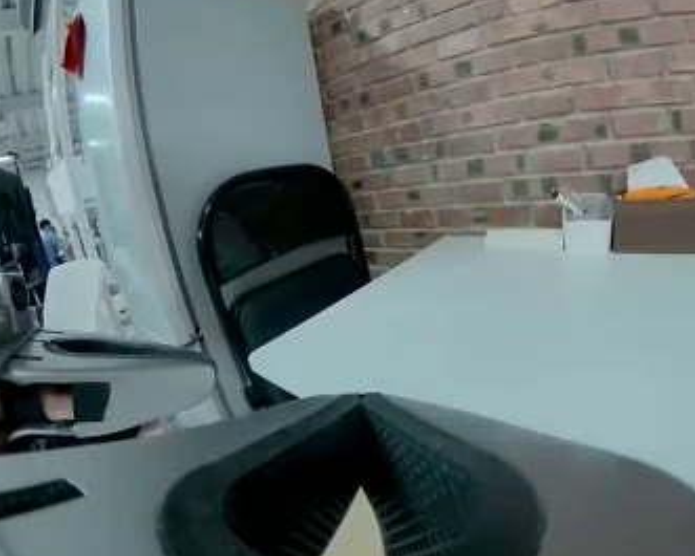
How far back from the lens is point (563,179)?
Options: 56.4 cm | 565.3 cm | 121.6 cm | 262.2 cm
56.4 cm
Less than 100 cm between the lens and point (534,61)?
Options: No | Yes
Yes
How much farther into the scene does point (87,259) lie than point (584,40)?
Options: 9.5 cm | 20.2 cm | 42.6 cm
42.6 cm
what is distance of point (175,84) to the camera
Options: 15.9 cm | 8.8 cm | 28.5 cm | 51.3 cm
51.3 cm
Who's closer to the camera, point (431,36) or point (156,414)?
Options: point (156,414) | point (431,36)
point (156,414)
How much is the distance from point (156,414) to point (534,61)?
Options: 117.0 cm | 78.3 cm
78.3 cm
